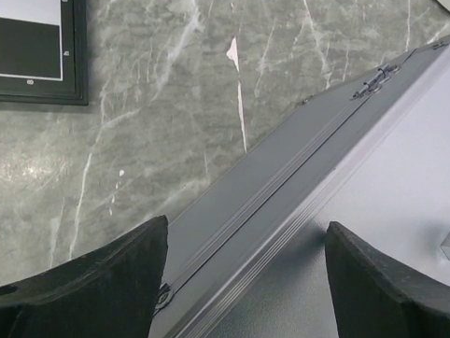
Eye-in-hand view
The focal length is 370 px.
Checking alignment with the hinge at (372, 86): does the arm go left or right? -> right
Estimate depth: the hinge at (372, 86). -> 8.0 in
